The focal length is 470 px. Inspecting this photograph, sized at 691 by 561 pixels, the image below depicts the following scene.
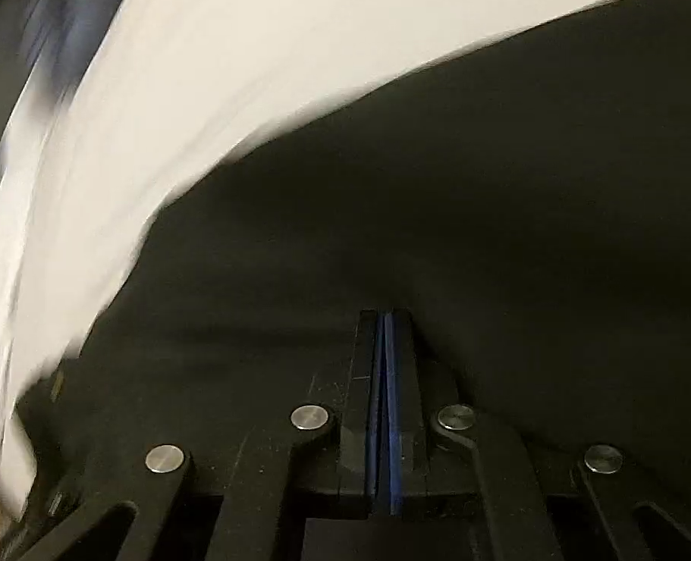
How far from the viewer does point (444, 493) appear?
0.223ft

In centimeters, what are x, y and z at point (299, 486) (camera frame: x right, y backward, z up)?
(-0.8, -7.1, -3.3)

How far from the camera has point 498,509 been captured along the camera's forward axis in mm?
59

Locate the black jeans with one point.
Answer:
[667, 186]

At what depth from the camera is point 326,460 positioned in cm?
7.7

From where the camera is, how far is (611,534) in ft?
0.175

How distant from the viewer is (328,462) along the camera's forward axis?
0.249 ft

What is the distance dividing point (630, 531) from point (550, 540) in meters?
0.014

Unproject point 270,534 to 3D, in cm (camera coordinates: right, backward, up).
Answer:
(-1.1, -6.0, -3.6)

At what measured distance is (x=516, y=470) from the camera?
66 mm

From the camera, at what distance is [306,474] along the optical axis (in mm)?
73

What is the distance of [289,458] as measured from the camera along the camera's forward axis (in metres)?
0.073
